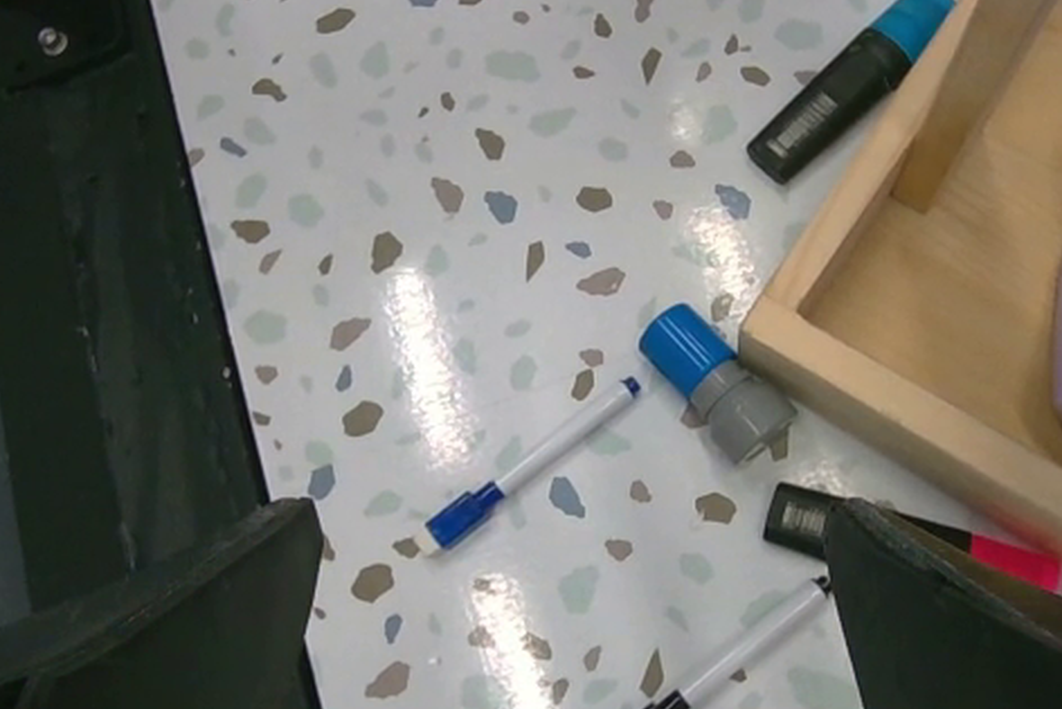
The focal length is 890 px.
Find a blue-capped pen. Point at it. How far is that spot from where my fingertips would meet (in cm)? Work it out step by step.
Where the fingertips would meet: at (567, 521), depth ≈ 14.9 cm
Blue-capped pen: at (471, 507), depth ≈ 36.0 cm
Forward = object depth - fingertip depth = 36.0 - 14.9 = 21.1 cm
Right of the fingertips ≈ -4.1 cm
Down from the fingertips ≈ 2.0 cm
Total distance = sqrt(forward^2 + right^2 + down^2) = sqrt(21.1^2 + (-4.1)^2 + 2.0^2) = 21.6 cm
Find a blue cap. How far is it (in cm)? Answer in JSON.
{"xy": [914, 16], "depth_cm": 37.1}
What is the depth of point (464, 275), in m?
0.394
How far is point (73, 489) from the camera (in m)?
0.393
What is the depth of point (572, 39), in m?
0.412
